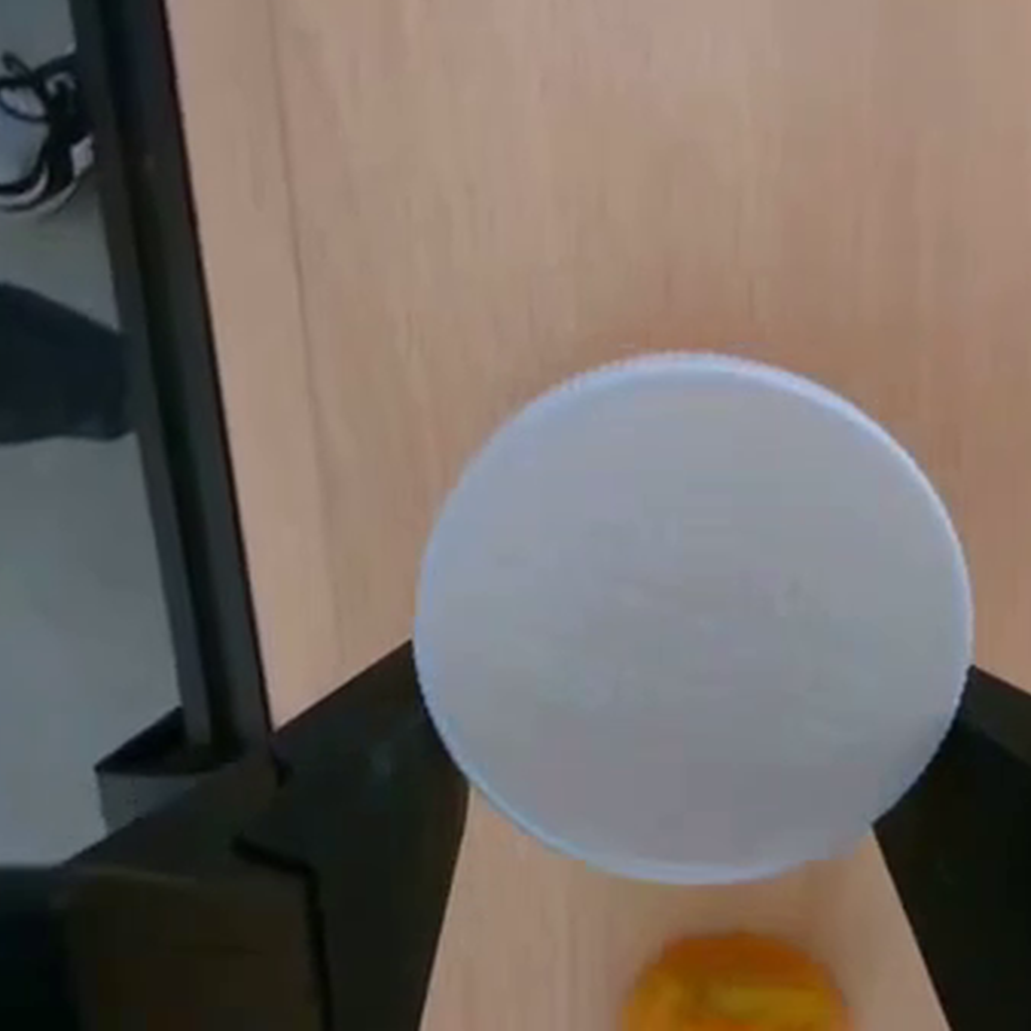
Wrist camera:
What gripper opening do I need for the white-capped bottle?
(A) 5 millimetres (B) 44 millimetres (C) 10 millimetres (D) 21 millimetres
(B) 44 millimetres
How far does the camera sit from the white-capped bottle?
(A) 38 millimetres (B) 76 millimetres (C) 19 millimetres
(B) 76 millimetres
